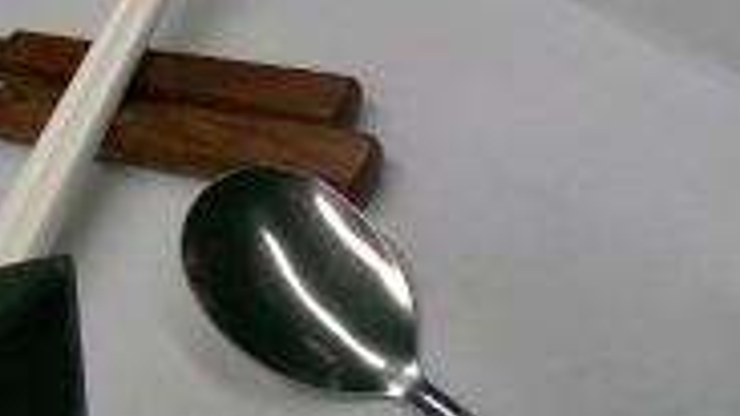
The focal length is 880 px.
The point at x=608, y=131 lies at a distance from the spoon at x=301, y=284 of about 3 in.
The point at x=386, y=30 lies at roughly 9 in from the camera.
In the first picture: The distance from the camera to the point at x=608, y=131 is 7 in.
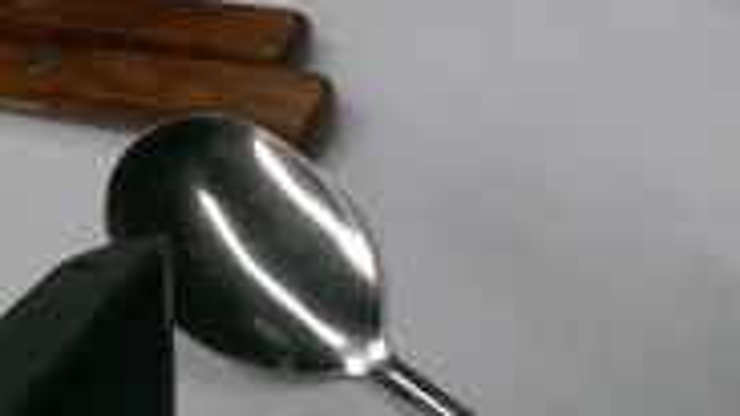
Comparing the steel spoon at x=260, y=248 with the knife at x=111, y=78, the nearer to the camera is the steel spoon.
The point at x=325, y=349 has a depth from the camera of 5 in.
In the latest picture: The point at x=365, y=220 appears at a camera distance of 6 in.
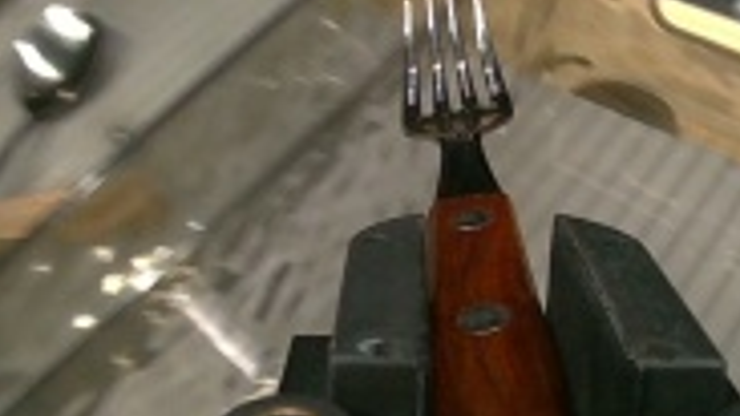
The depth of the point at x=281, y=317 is 10 in.
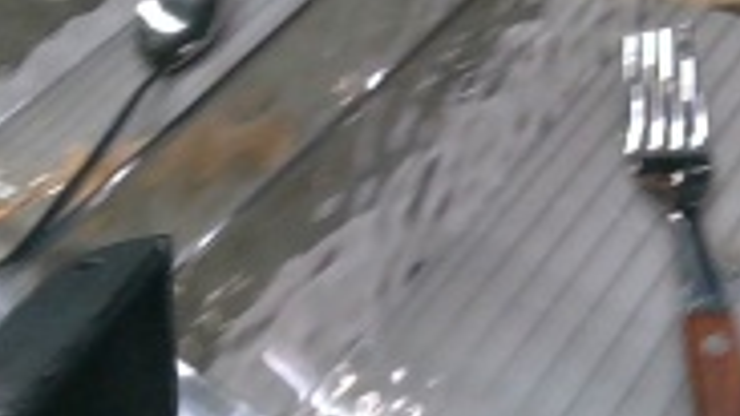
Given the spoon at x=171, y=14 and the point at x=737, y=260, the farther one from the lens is the spoon at x=171, y=14.
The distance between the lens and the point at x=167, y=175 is 8 in.
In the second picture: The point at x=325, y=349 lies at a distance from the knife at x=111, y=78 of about 3 in.
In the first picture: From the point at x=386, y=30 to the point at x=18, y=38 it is 4 in.
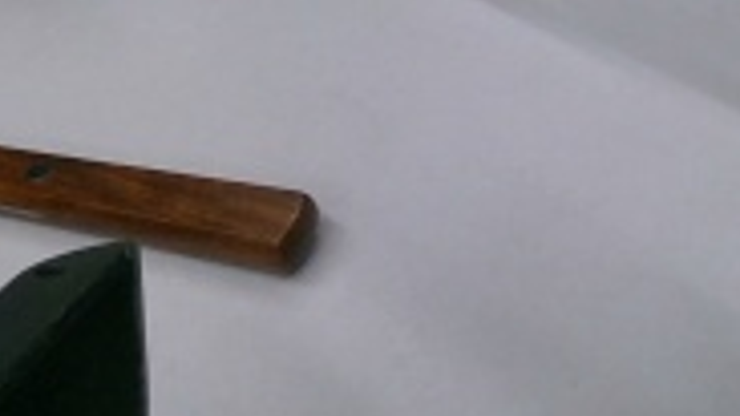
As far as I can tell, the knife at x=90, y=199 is 7 in from the camera.
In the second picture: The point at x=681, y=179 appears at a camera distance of 6 in.
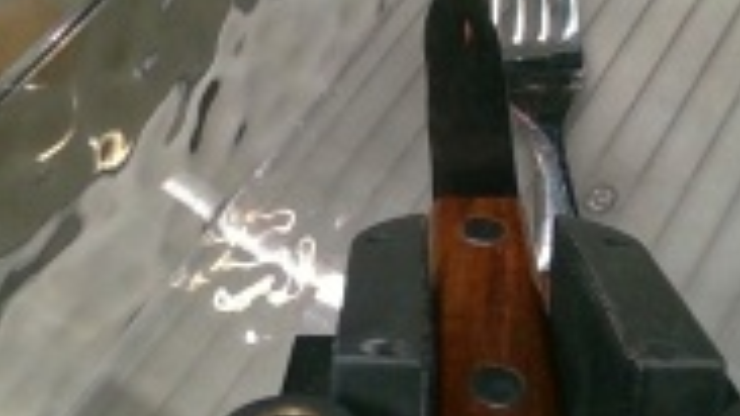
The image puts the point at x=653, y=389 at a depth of 3 in.
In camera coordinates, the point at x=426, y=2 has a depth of 9 in.
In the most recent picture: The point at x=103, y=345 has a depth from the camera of 8 in.
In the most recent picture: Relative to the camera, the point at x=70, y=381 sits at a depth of 7 in.
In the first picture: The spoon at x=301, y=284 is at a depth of 6 in.
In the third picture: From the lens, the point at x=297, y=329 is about 11 in away.
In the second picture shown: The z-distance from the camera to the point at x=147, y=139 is 5 in.
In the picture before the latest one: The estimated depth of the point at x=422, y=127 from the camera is 8 in.
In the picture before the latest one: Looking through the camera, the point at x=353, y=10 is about 9 in away.
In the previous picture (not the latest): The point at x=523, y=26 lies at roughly 8 in from the camera.
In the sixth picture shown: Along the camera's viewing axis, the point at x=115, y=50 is 6 in out.
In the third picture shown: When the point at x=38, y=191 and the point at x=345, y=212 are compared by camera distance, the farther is the point at x=38, y=191.
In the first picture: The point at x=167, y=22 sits 9 in from the camera.
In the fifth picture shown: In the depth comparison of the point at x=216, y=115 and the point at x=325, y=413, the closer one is the point at x=325, y=413.
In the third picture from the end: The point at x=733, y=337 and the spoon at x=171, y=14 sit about 9 in from each other.
